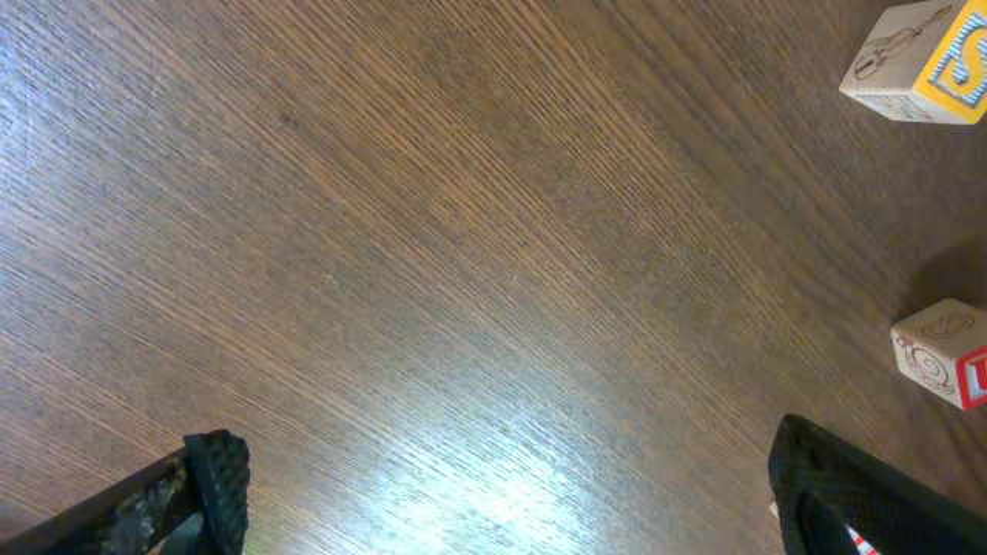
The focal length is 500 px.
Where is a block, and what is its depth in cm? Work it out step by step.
Position in the image: (941, 336)
Opposite edges: (939, 304), (939, 395)
Size in the image = 395 - 304 = 91 px
True size ≈ 4.0 cm
Distance from the camera = focal length · true size / size in the image = 500 · 4.0 / 91 = 22.0 cm
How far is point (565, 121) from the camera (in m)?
0.177
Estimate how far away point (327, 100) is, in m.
0.165
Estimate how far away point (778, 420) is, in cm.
23.9
